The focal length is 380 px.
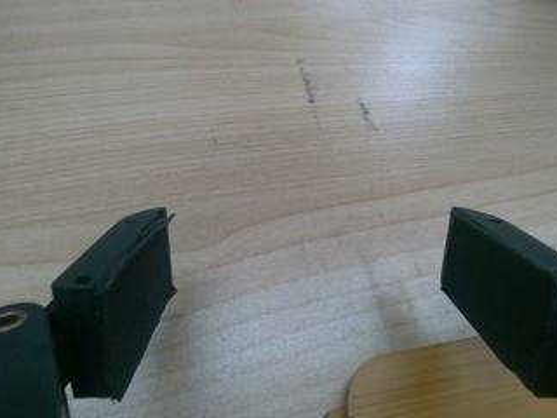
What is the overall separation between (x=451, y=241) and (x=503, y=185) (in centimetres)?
6.6

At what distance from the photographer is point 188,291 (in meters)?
0.11

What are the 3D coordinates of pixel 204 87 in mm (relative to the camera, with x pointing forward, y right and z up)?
(161, -32, 52)

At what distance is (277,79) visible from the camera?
166 millimetres

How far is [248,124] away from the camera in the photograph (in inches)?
5.93

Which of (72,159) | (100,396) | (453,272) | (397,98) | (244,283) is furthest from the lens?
(397,98)

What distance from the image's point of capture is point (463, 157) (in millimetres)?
149

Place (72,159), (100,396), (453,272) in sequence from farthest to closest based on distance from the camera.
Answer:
(72,159) > (453,272) > (100,396)

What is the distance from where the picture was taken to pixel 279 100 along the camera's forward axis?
0.524 ft

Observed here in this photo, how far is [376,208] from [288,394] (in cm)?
6.8

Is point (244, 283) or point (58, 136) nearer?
point (244, 283)

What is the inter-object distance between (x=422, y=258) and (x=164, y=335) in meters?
0.08

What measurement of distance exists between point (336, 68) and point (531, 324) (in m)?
0.14

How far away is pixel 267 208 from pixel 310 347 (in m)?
0.05

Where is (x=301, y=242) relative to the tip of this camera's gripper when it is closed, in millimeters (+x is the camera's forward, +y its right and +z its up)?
(11, 0, -5)

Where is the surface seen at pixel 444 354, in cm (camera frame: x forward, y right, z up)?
(10.6, 4.6, -4.0)

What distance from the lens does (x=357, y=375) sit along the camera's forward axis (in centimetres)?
10.2

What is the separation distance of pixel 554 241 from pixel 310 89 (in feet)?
0.35

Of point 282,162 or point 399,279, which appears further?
point 282,162

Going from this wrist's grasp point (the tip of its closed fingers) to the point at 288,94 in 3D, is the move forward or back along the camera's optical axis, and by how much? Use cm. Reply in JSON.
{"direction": "forward", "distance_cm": 4.9}

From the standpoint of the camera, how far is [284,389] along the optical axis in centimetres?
10.0

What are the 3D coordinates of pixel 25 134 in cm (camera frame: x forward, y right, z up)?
(14.1, -9.8, 2.9)

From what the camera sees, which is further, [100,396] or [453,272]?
[453,272]

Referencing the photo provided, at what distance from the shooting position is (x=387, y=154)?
0.15 metres

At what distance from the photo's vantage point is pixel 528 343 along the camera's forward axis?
7.0 cm

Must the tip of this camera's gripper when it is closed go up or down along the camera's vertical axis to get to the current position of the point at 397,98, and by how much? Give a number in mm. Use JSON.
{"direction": "up", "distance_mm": 54}

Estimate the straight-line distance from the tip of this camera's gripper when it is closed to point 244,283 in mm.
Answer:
24
